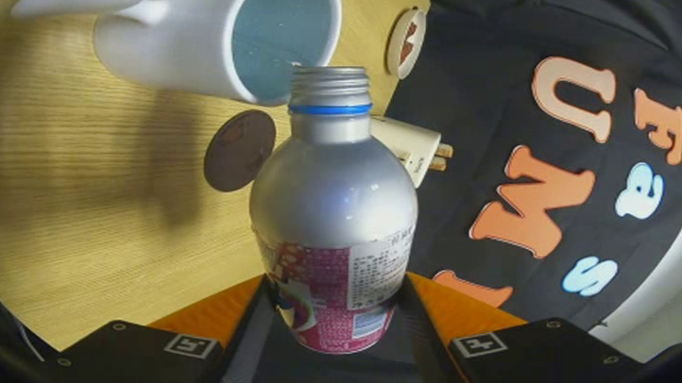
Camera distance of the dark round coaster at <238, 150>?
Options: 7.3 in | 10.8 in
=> 10.8 in
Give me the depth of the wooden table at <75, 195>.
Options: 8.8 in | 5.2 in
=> 5.2 in
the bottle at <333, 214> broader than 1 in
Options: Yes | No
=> Yes
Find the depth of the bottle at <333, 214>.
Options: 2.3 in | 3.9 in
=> 3.9 in
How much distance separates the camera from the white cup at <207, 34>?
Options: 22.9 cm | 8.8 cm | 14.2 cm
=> 8.8 cm
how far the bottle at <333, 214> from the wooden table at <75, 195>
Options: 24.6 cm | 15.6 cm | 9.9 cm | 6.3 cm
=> 15.6 cm
